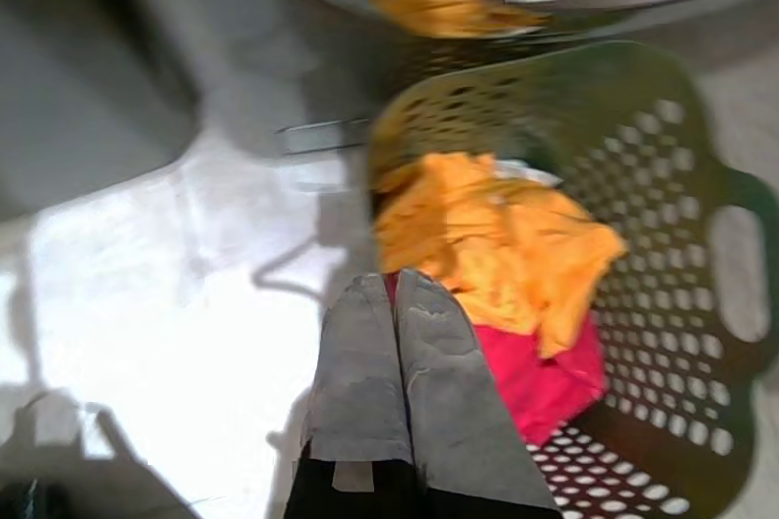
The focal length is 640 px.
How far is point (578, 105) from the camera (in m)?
0.585
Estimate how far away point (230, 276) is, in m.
0.786
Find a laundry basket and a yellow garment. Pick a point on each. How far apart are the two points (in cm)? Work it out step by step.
Laundry basket: at (593, 109), depth ≈ 58.3 cm
Yellow garment: at (496, 234), depth ≈ 63.0 cm
Difference across the image ≈ 13.5 cm
Depth difference = 63.0 − 58.3 = 4.7 cm
Straight-line distance = √(difference across the image² + depth difference²) = √(13.5² + 4.7²) = 14.3 cm
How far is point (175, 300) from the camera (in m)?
0.784
